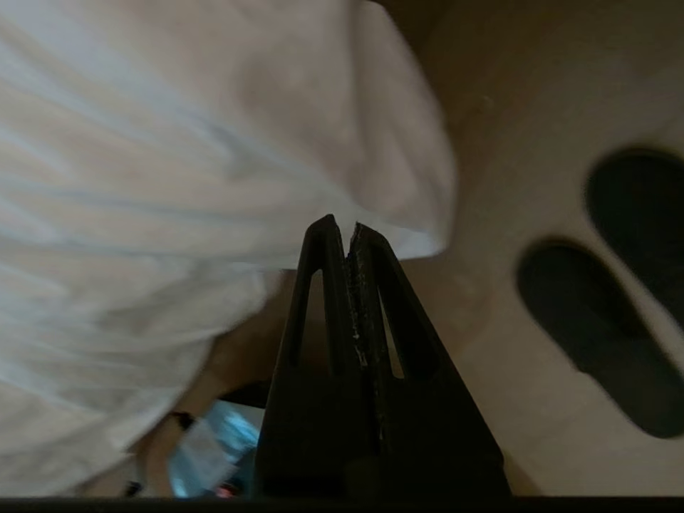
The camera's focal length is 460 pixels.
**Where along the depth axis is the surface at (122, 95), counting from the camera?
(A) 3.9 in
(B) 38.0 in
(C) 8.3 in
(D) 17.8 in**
C

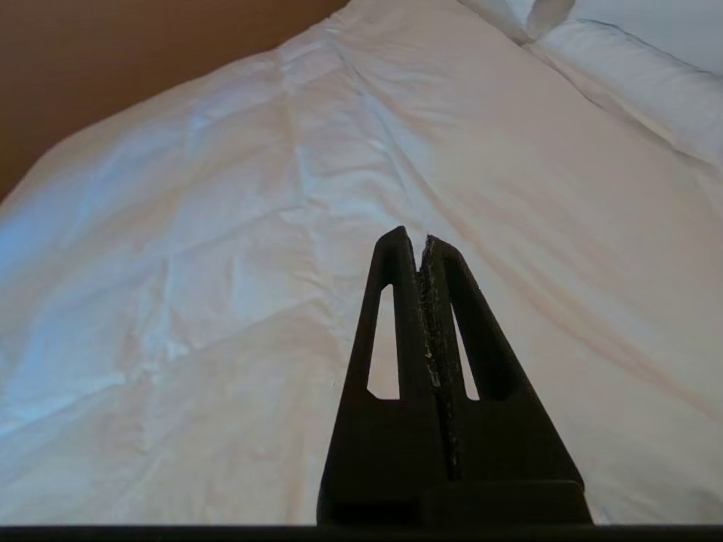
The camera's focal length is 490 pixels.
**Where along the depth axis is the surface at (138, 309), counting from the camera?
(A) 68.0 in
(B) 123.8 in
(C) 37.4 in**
C

